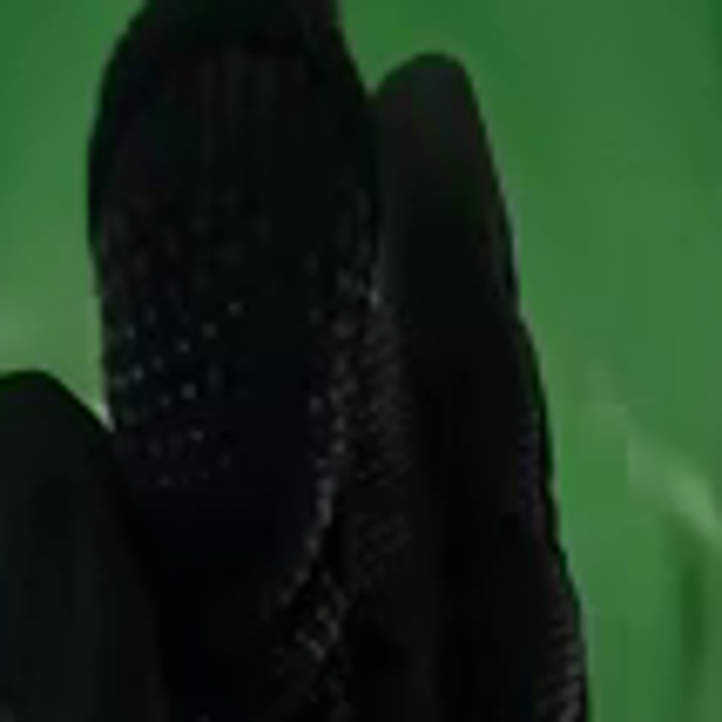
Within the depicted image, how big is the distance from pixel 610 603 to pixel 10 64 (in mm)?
1041

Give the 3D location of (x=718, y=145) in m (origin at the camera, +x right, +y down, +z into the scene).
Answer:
(0.555, -0.185, 1.252)

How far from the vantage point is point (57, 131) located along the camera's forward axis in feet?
3.508

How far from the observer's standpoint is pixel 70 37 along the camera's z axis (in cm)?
106.2

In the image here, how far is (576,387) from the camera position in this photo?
1.239 meters

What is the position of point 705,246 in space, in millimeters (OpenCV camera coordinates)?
(543, -98, 1261)

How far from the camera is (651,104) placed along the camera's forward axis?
1.223 m

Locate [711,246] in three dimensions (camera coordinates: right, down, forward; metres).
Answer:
(0.554, -0.098, 1.263)

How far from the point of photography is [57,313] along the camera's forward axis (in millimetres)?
1088

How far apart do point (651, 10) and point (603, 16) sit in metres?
0.076

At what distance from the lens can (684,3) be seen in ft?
4.010

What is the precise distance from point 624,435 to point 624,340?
87 mm

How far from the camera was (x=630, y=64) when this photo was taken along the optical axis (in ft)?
3.974

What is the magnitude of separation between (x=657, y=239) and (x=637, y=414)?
0.518 feet

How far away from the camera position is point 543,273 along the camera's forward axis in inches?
47.59

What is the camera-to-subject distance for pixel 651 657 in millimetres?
1313
